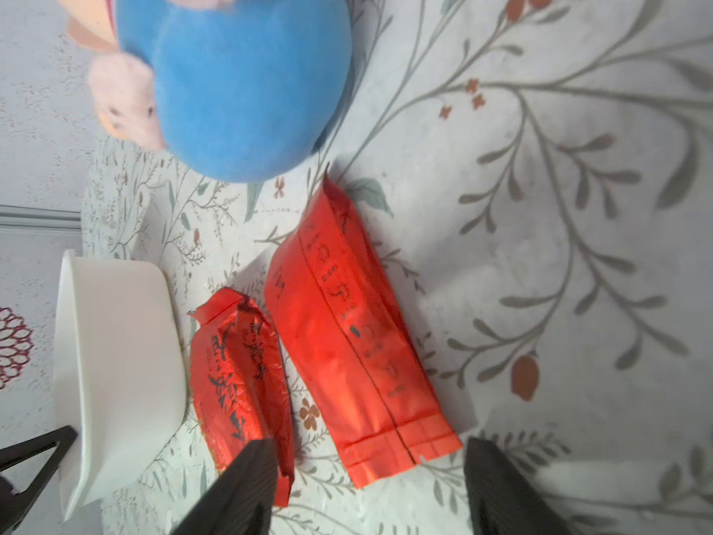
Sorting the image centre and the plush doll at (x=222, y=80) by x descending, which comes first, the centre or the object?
the centre
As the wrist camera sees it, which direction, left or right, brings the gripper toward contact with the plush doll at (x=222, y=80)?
left
